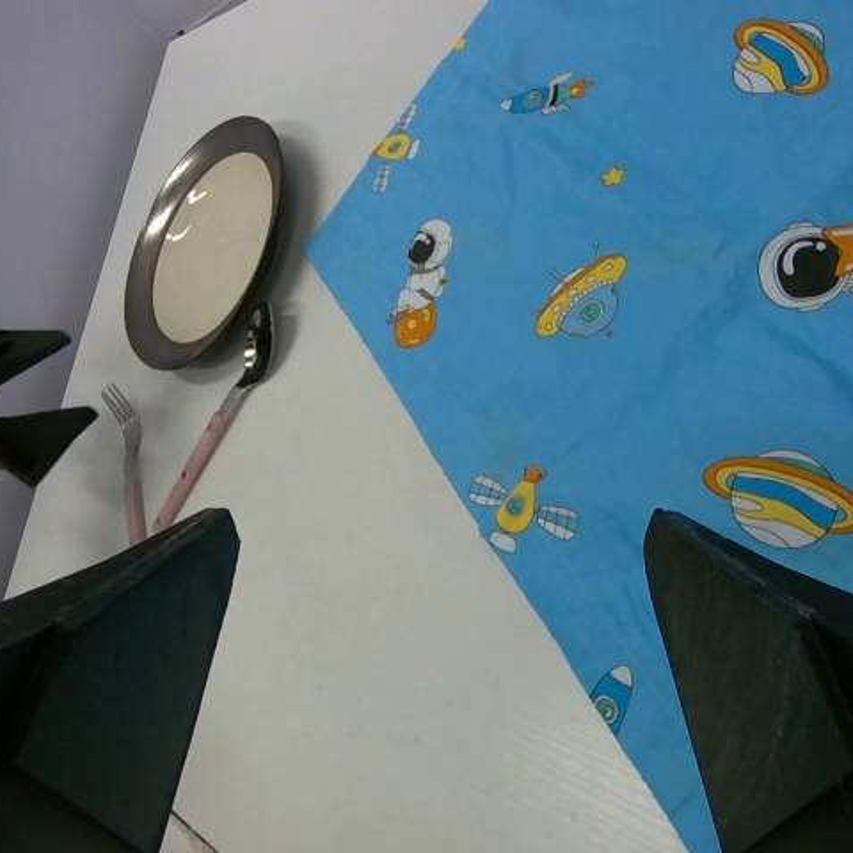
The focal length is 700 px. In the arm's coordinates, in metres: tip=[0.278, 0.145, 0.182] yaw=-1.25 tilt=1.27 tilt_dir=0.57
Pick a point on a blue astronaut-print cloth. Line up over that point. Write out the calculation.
Blue astronaut-print cloth: pixel (674, 256)
Where the gripper would land: (719, 587)
Offset right in the image ~ -0.001 m
Offset up in the image ~ 0.153 m
Image right, in the arm's axes = (cos(yaw), sin(yaw)) = (cos(-1.25), sin(-1.25)) = (0.315, -0.949)
Image up, in the arm's axes = (-sin(yaw), cos(yaw)) = (0.949, 0.315)
Move = offset right * image right + offset up * image up = -0.001 * (0.315, -0.949) + 0.153 * (0.949, 0.315) = (0.145, 0.049) m
New position = tip + move = (0.278, 0.145) + (0.145, 0.049) = (0.423, 0.194) m
Distance to move = sqrt(0.145**2 + 0.049**2) = 0.153 m
Already lined up (within 0.02 m)? 0.153 >= 0.02, so no
